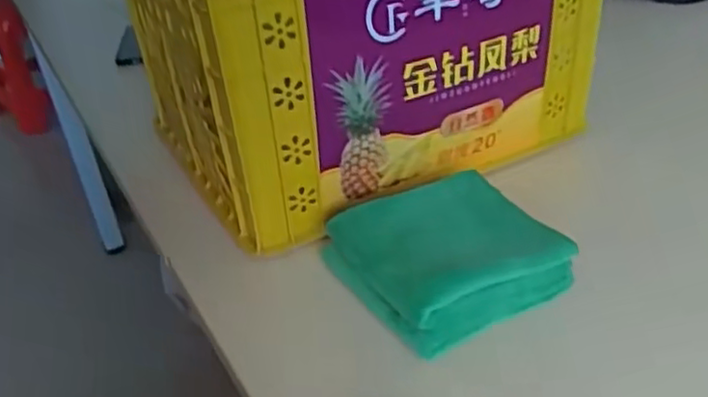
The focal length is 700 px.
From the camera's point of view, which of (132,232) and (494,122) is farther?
(132,232)

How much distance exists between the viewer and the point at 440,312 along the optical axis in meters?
0.573

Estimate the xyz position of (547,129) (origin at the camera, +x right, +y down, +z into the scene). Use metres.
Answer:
(0.240, -0.085, 0.873)

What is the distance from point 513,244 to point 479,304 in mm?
67

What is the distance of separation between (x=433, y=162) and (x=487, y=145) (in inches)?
3.33

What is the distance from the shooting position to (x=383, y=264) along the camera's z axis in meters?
0.625

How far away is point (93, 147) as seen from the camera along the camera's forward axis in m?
2.003

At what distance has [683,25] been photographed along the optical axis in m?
1.239

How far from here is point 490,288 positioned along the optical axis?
23.35 inches

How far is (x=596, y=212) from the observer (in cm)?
80.1

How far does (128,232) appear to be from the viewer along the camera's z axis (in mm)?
2250

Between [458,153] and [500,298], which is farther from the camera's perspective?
[458,153]

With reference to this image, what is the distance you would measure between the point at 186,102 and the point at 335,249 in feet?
0.843

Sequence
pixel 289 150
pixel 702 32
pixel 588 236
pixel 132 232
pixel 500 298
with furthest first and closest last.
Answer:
pixel 132 232, pixel 702 32, pixel 588 236, pixel 289 150, pixel 500 298

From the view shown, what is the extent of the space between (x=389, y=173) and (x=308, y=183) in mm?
97

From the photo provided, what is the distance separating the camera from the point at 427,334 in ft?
1.878

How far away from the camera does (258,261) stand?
197.8cm

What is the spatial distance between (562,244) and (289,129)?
0.889 ft

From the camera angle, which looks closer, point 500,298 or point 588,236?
point 500,298

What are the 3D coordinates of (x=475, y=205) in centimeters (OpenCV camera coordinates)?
(11.7, 0.7, 67.9)

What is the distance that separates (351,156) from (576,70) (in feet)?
1.092

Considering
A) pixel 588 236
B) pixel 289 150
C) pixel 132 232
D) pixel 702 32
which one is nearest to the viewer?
pixel 289 150

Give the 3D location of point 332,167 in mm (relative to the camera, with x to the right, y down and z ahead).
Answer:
(-22, -32, 713)
